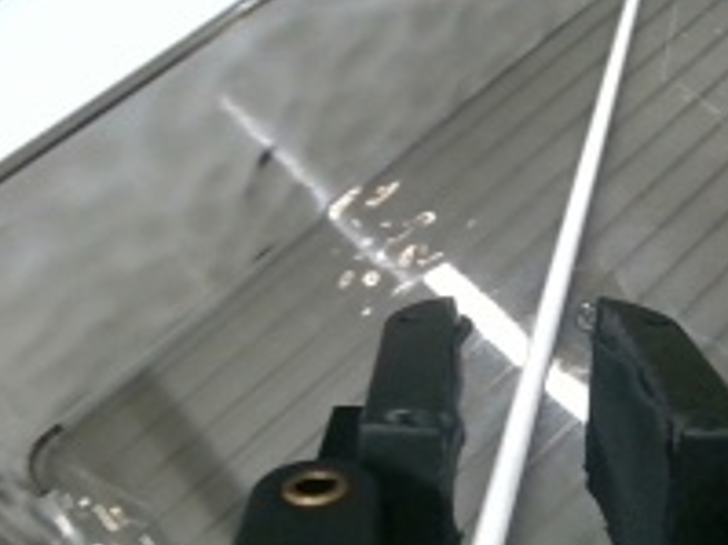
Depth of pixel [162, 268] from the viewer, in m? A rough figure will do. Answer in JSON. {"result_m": 0.20}
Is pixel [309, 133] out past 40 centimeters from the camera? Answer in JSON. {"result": false}
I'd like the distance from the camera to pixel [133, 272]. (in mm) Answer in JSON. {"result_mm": 191}
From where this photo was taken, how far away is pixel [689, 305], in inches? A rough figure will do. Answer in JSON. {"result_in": 8}
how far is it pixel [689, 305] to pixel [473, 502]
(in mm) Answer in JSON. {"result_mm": 73}
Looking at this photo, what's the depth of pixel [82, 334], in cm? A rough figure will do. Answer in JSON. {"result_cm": 19}
